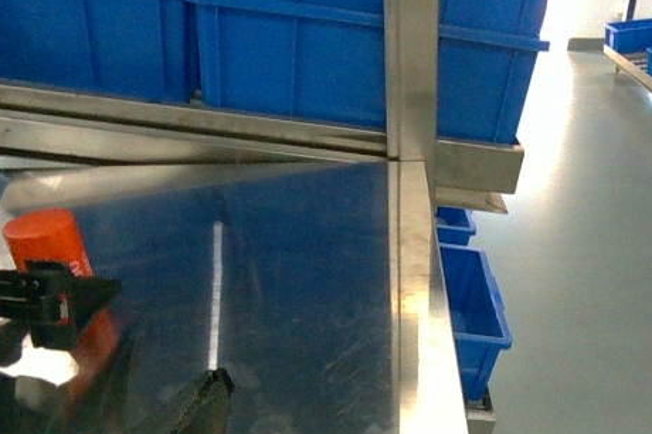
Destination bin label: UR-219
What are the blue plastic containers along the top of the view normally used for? Storing and carrying items
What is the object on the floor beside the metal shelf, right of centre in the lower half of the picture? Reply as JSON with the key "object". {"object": "blue plastic bin"}
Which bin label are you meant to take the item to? The item should go to the bin labelled UR-219.
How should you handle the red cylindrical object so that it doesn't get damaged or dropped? Grip its sides gently but firmly
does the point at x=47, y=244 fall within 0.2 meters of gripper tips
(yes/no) no
